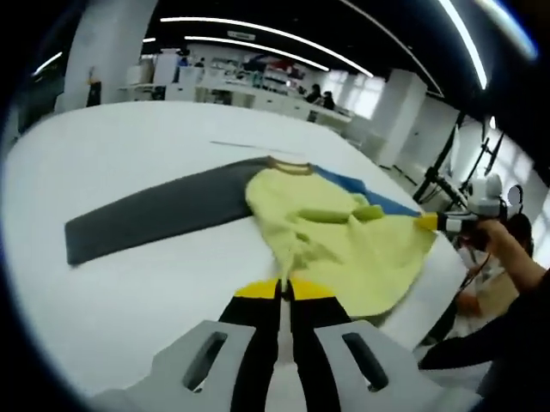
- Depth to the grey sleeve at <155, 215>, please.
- Approximately 8.4in.
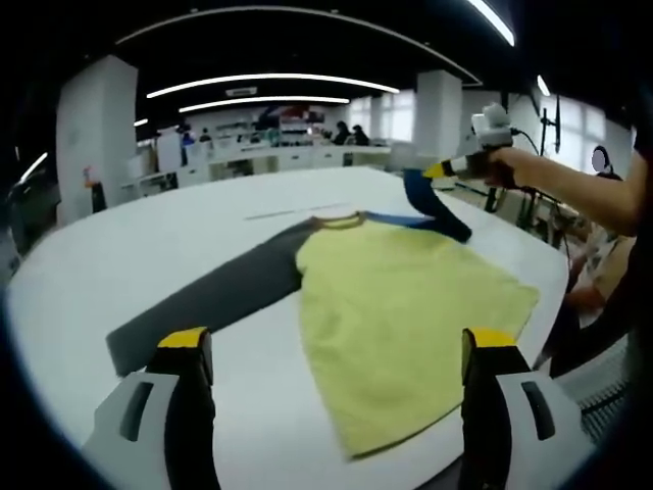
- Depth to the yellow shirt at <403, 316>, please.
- Approximately 9.4in.
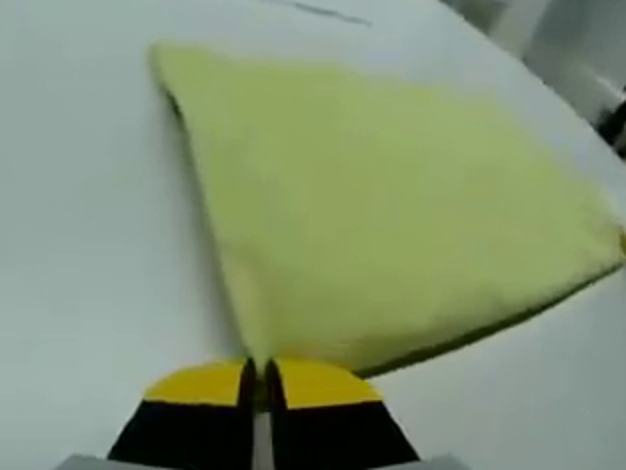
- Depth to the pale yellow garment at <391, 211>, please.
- Approximately 7.8in.
